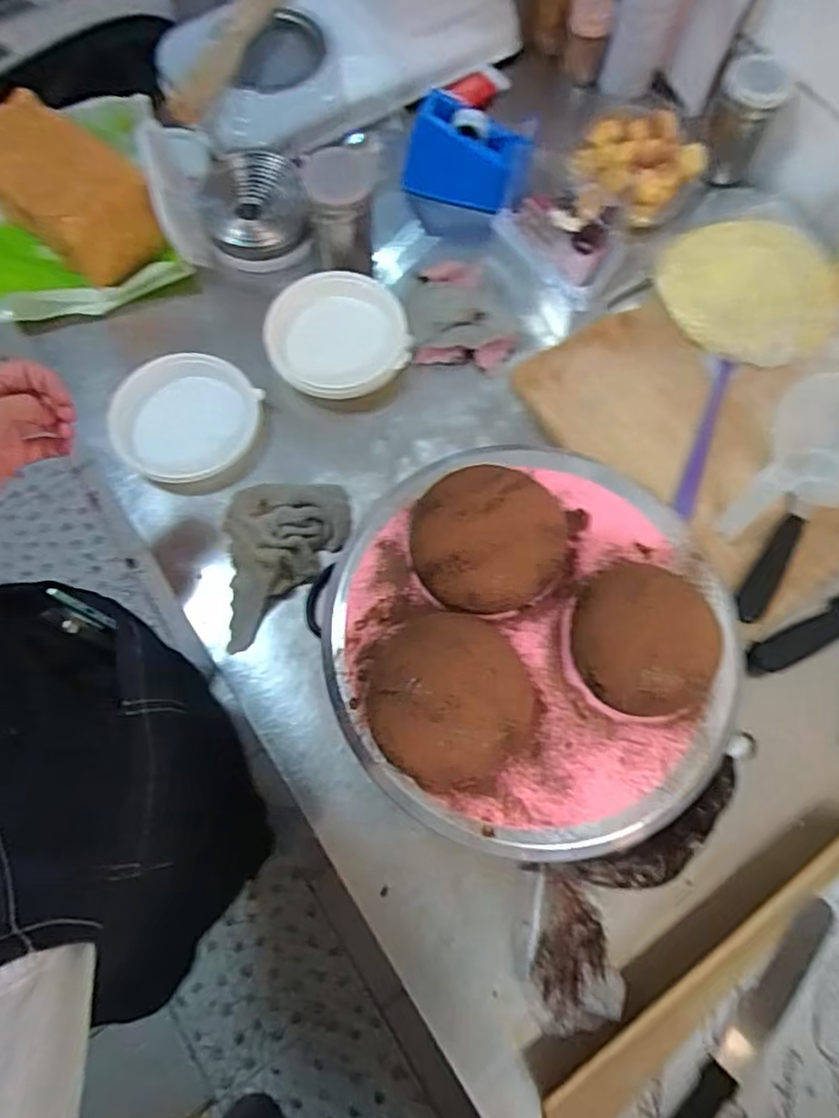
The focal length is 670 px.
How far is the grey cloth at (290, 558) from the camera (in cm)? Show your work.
Opposite edges: (246, 488), (246, 650)
Actual span ≈ 15.0 cm
Span in pixels = 650 − 488 = 162 px
Depth = focal length × actual span / span in pixels = 670 × 15.0 / 162 = 62.0 cm
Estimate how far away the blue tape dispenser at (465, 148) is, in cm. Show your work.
Opposite edges: (408, 138), (526, 169)
Actual span ≈ 13.2 cm
Span in pixels = √((526 − 408)² + (169 − 138)²) = 122 px
Depth = focal length × actual span / span in pixels = 670 × 13.2 / 122 = 72.5 cm
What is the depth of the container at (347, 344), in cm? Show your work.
Opposite edges: (262, 337), (412, 337)
Actual span ≈ 15.4 cm
Span in pixels = 412 − 262 = 150 px
Depth = focal length × actual span / span in pixels = 670 × 15.4 / 150 = 68.8 cm
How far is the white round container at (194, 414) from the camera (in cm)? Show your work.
Opposite edges: (106, 420), (263, 420)
Actual span ≈ 15.7 cm
Span in pixels = 263 − 106 = 157 px
Depth = focal length × actual span / span in pixels = 670 × 15.7 / 157 = 67.0 cm
